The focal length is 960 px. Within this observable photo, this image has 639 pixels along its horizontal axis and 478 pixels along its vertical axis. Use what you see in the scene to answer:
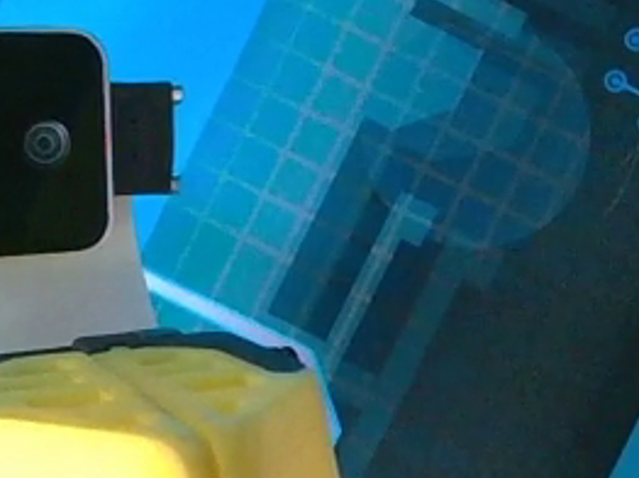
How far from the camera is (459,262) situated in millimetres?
781

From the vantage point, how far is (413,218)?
30.62 inches

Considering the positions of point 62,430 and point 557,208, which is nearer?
point 62,430

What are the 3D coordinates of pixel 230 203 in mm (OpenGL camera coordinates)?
(-72, 28, -763)

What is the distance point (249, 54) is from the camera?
766 mm

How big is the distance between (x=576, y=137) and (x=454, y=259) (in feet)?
0.451

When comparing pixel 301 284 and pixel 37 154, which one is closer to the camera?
pixel 37 154

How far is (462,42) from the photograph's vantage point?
78.3 cm

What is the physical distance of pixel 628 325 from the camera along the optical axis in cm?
79.5

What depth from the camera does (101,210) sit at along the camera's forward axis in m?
0.178

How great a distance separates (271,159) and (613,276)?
28.8 centimetres

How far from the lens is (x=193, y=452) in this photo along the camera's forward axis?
9.5 centimetres

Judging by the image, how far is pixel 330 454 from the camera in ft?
0.406

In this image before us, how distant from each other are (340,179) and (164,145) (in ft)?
1.934

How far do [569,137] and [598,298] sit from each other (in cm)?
13.1

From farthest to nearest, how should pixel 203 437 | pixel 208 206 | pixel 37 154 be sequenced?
pixel 208 206 → pixel 37 154 → pixel 203 437

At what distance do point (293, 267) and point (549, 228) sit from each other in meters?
0.207

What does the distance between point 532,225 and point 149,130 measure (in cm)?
63.7

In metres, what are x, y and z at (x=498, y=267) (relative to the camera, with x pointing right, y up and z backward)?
(0.140, -0.023, -0.784)

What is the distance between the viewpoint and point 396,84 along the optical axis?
0.778m

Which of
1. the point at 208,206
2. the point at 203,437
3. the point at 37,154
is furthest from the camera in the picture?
the point at 208,206

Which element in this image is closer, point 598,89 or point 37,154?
point 37,154

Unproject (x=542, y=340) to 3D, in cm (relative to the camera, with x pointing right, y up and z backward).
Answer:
(17.6, -8.1, -78.7)
